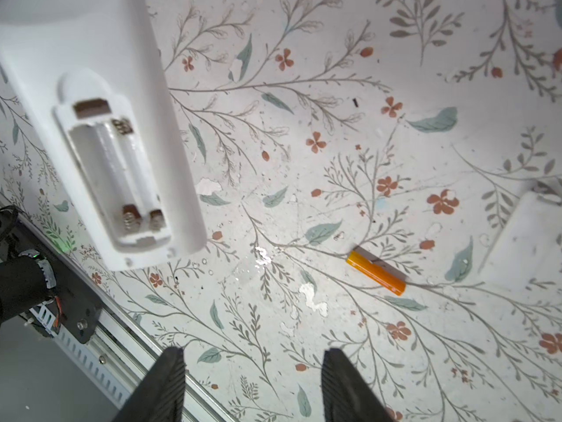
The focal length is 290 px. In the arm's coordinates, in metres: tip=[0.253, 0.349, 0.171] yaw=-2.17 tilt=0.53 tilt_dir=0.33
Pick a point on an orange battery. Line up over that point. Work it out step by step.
Orange battery: at (357, 260)
Going straight down, the gripper lands at: (333, 236)
Gap right in the picture ≈ 0.019 m
Gap up in the picture ≈ -0.015 m
Picture right, in the arm's axes = (cos(yaw), sin(yaw)) = (cos(-2.17), sin(-2.17)) = (-0.564, -0.826)
Picture up, in the arm's axes = (-sin(yaw), cos(yaw)) = (0.826, -0.564)
Move = gap right * picture right + gap up * picture up = 0.019 * (-0.564, -0.826) + (-0.015) * (0.826, -0.564) = (-0.023, -0.007) m
Goal = tip + move = (0.253, 0.349) + (-0.023, -0.007) = (0.230, 0.342) m
Distance to move = sqrt((-0.023)^2 + (-0.007)^2) = 0.024 m
Lined up before moving (within 0.02 m)? 0.024 >= 0.02, so no
